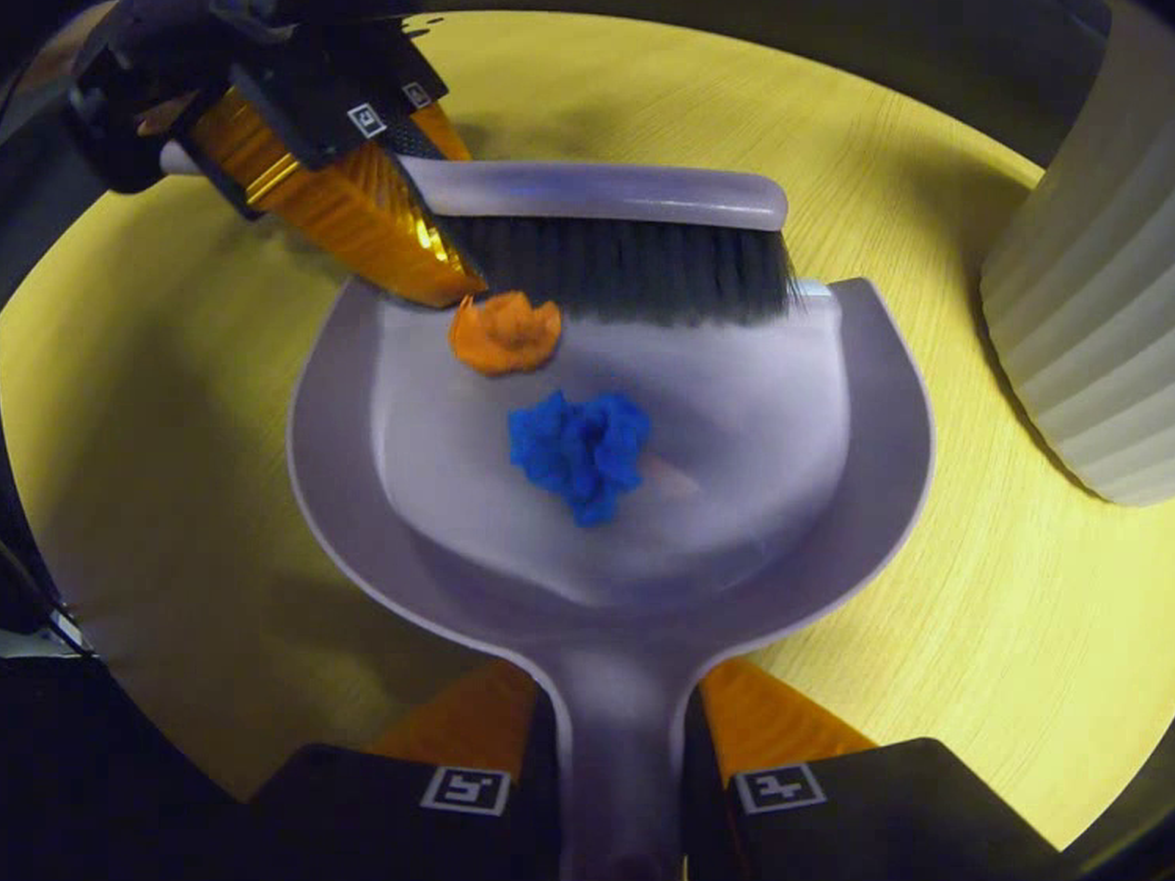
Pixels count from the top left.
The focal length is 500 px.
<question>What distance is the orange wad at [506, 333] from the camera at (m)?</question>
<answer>0.16 m</answer>
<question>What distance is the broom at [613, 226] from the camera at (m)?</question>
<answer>0.16 m</answer>
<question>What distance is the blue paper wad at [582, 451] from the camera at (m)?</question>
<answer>0.16 m</answer>
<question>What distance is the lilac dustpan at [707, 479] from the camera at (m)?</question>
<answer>0.16 m</answer>
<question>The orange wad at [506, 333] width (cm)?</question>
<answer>4 cm</answer>
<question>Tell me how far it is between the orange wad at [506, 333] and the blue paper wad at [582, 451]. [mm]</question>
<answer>51 mm</answer>
